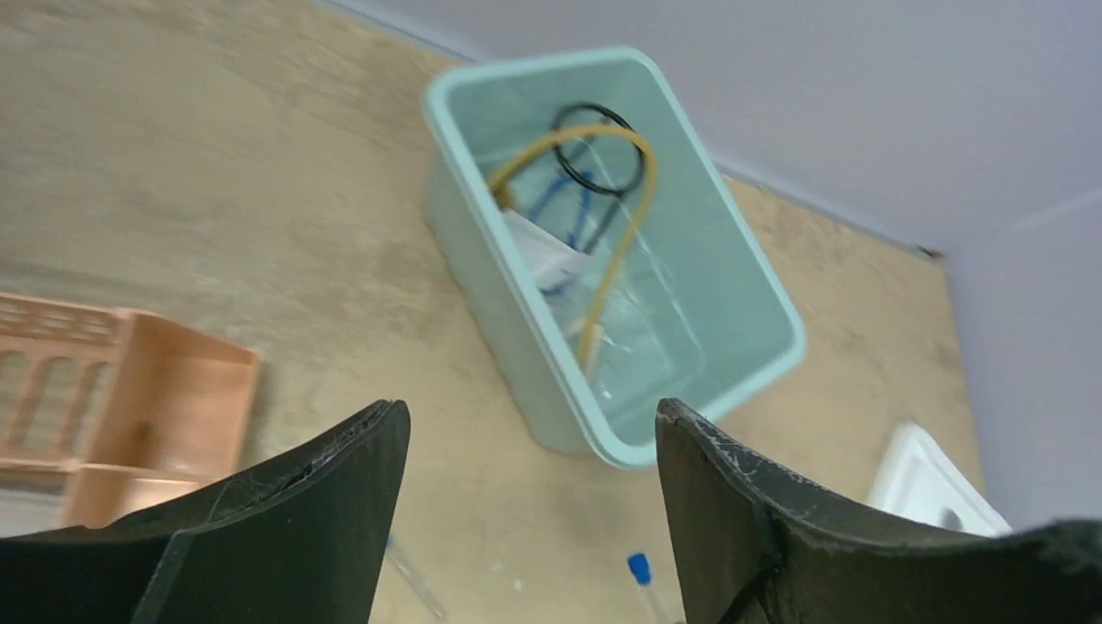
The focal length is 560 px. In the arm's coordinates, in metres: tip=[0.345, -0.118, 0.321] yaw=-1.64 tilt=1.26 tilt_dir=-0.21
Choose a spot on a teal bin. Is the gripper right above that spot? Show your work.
Teal bin: pixel (702, 324)
Going straight down, the gripper lands at: (372, 500)
Gap right in the image ≈ 0.263 m
Gap up in the image ≈ 0.160 m
Image right, in the arm's axes = (cos(yaw), sin(yaw)) = (cos(-1.64), sin(-1.64)) = (-0.069, -0.998)
Image up, in the arm's axes = (-sin(yaw), cos(yaw)) = (0.998, -0.069)
Move = gap right × image right + gap up × image up = 0.263 × (-0.069, -0.998) + 0.160 × (0.998, -0.069) = (0.142, -0.274) m
Goal = tip + move = (0.345, -0.118) + (0.142, -0.274) = (0.487, -0.392) m
Length of the move = √(0.142² + (-0.274)²) = 0.309 m
Lined up (within 0.02 m)? 0.309 ≥ 0.02, so no
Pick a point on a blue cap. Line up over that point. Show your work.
Blue cap: pixel (637, 562)
Going straight down, the gripper lands at: (372, 500)
Gap right in the image ≈ 0.216 m
Gap up in the image ≈ -0.042 m
Image right, in the arm's axes = (cos(yaw), sin(yaw)) = (cos(-1.64), sin(-1.64)) = (-0.069, -0.998)
Image up, in the arm's axes = (-sin(yaw), cos(yaw)) = (0.998, -0.069)
Move = gap right × image right + gap up × image up = 0.216 × (-0.069, -0.998) + (-0.042) × (0.998, -0.069) = (-0.057, -0.213) m
Goal = tip + move = (0.345, -0.118) + (-0.057, -0.213) = (0.288, -0.331) m
Length of the move = √((-0.057)² + (-0.213)²) = 0.220 m
Already lined up (within 0.02 m)? 0.220 ≥ 0.02, so no
